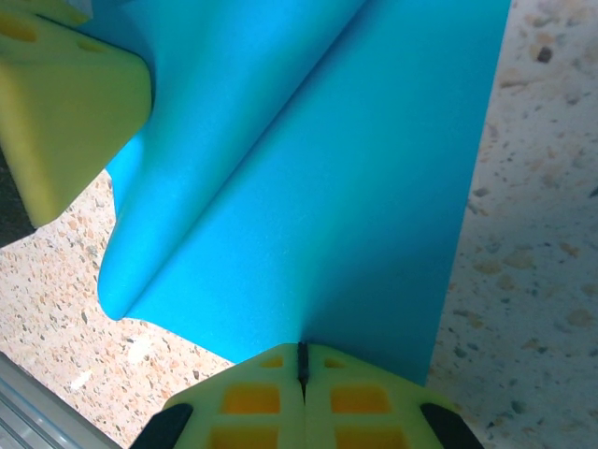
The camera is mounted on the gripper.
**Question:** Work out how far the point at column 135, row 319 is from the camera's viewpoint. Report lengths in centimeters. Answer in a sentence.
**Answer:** From the viewpoint of this photo, the point at column 135, row 319 is 13.0 cm away.

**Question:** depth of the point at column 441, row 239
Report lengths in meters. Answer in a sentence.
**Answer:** The point at column 441, row 239 has a depth from the camera of 0.069 m.

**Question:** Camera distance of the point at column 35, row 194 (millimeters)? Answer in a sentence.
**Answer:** Seen from the camera, the point at column 35, row 194 lies at a depth of 69 mm.

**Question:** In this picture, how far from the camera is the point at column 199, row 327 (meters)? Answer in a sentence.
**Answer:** From where the picture was taken, the point at column 199, row 327 is about 0.112 m away.

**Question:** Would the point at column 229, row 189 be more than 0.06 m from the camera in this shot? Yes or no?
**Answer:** yes

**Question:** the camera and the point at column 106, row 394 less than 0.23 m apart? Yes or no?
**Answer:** yes

